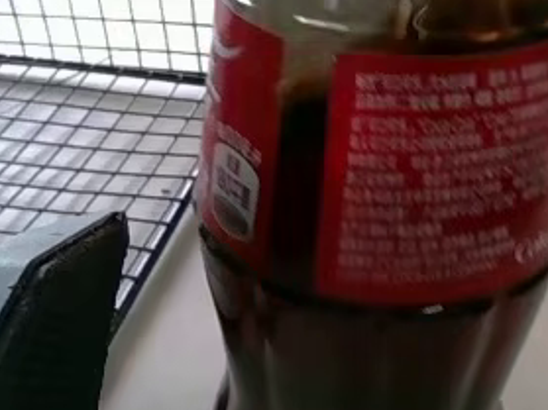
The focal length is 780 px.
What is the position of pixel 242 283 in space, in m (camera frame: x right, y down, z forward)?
(-0.004, 0.010, 0.102)

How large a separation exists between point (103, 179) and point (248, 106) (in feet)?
0.548

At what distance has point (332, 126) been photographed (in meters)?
0.086

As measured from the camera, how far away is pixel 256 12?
0.088 m

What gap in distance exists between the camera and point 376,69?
0.272ft

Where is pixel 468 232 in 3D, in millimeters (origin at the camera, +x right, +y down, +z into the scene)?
(23, 3, 91)

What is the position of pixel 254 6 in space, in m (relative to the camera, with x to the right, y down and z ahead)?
(-0.002, -0.023, 0.088)

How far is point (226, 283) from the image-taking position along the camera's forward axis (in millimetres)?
106

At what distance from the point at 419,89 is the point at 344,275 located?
0.025m

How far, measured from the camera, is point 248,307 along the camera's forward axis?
10.4 cm

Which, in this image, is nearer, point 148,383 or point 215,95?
point 215,95

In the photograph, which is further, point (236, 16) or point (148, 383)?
point (148, 383)

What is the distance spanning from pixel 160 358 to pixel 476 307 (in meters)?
0.106

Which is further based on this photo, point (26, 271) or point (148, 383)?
point (148, 383)

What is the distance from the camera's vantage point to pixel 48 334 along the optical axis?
0.255ft

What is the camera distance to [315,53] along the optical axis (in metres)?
0.084

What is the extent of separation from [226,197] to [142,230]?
0.434 ft

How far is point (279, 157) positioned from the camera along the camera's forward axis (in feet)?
0.299

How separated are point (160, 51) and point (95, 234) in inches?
9.19

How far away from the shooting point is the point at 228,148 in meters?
0.096
